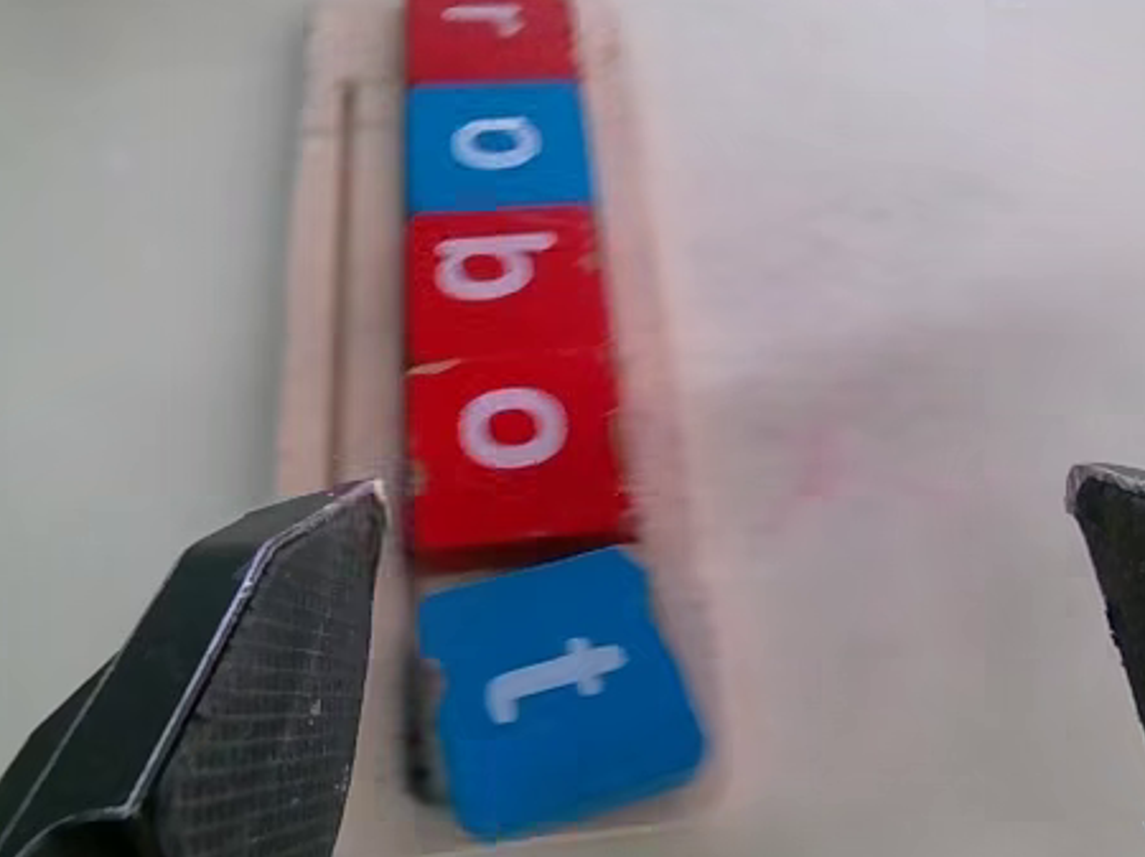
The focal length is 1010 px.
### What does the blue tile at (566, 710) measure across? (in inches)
1.2

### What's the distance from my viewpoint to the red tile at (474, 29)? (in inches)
7.7

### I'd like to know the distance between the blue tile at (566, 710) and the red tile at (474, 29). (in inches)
5.4

